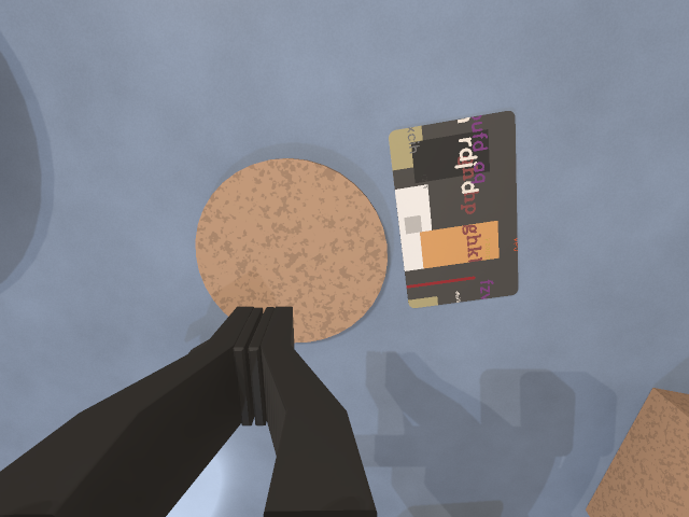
### Looking at this photo, would you say point <514, 390> is nearer to the camera than point <510, 148>? (yes/no)
No

### Depth to point <540, 229>, please. Tell me briefly.
The camera is separated from point <540, 229> by 6.7 inches.

### I want to know how far the card at <458, 208> is from the camera. Tell me briefly.
The card at <458, 208> sits 6.6 inches from the camera.

### What is the distance between the card at <458, 208> and the coaster at <293, 246>, measured point to point? Tell me briefly.
Measured in 3D, the distance from the card at <458, 208> to the coaster at <293, 246> is 3.1 inches.

